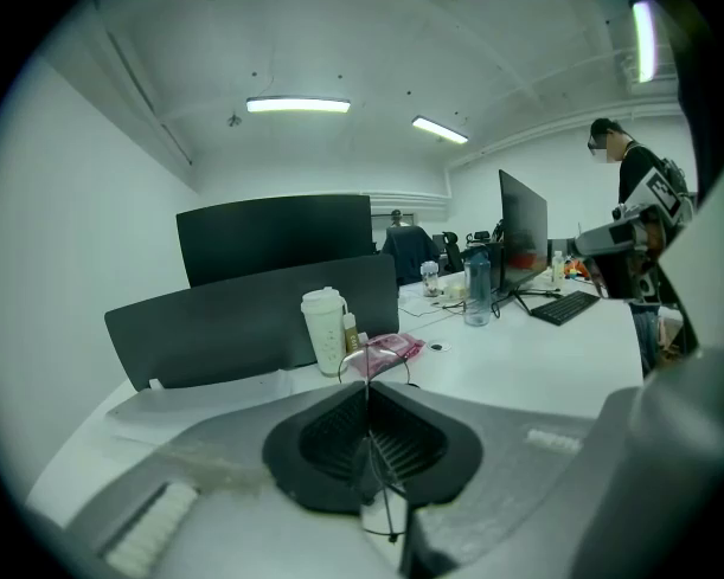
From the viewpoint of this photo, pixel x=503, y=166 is 7.4ft away.
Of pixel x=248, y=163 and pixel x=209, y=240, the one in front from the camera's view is pixel x=209, y=240.
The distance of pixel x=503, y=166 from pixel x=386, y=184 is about 6.9ft.
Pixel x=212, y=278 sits 1.4ft from the camera.
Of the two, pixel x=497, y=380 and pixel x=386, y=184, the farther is pixel x=386, y=184.
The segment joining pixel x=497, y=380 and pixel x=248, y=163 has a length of 12.2ft.
